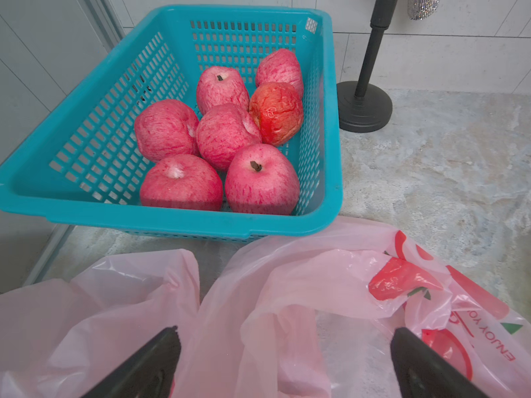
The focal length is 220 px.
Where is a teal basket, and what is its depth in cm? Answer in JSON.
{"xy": [80, 212], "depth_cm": 15.0}
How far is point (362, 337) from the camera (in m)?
0.200
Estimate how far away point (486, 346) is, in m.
0.162
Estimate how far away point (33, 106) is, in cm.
28.8
